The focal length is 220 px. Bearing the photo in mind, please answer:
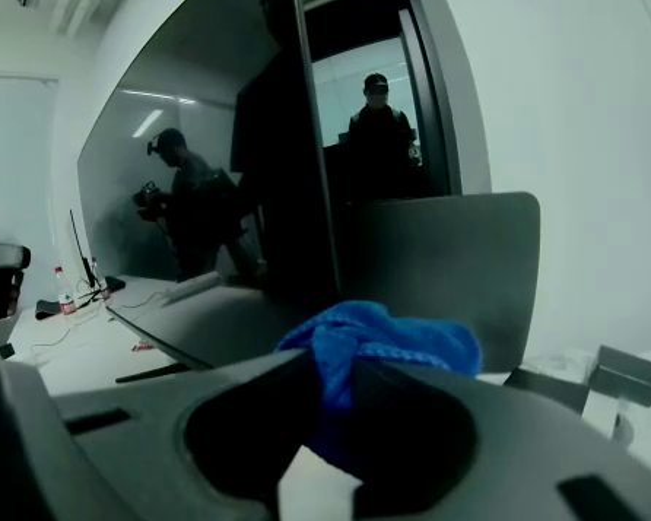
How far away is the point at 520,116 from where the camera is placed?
0.662ft

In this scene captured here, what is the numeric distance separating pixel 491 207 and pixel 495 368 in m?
0.218

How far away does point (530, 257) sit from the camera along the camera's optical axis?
191 millimetres

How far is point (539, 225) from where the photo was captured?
179 mm

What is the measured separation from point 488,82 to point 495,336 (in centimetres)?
35.2

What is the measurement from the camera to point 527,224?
0.184m

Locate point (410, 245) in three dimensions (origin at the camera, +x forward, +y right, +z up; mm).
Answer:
(253, 102, 17)

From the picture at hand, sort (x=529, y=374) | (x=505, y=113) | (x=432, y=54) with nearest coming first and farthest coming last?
(x=529, y=374)
(x=505, y=113)
(x=432, y=54)

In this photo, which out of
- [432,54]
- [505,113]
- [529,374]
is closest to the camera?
[529,374]

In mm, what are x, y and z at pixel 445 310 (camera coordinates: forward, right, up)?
(253, 150, -65)

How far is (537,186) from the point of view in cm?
21.7

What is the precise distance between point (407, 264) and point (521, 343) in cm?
18.8

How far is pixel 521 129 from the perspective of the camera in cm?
20.6

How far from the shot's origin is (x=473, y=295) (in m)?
0.233

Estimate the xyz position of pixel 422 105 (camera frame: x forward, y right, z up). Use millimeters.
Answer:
(478, 258, 415)

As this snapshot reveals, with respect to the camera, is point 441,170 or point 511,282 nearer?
point 511,282

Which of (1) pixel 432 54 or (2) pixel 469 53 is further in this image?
(1) pixel 432 54

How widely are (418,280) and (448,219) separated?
84 millimetres

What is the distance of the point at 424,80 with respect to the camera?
45.1cm

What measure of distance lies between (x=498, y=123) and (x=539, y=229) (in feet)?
0.530

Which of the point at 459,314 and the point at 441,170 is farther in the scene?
the point at 441,170

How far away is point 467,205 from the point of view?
0.211 meters

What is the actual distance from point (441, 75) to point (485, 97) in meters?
0.301
